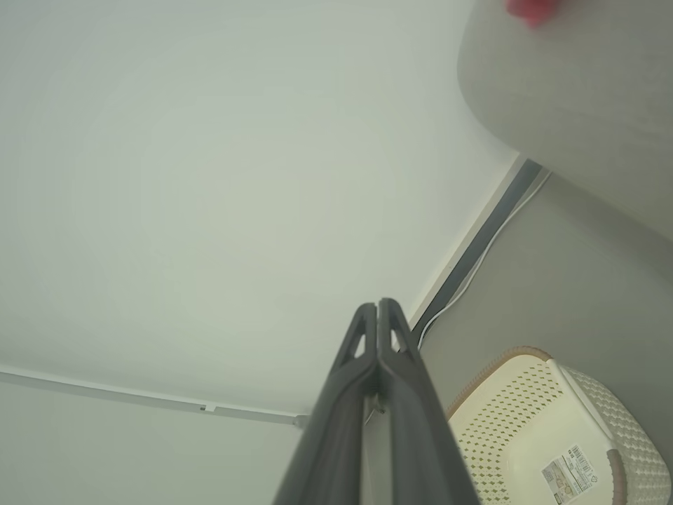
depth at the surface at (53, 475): 73.8 centimeters
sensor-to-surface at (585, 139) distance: 23.6 centimeters
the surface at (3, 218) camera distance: 71.9 centimeters
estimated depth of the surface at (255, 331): 91.5 centimeters
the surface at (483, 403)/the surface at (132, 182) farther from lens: The surface at (132, 182)
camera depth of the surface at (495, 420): 53.6 centimeters
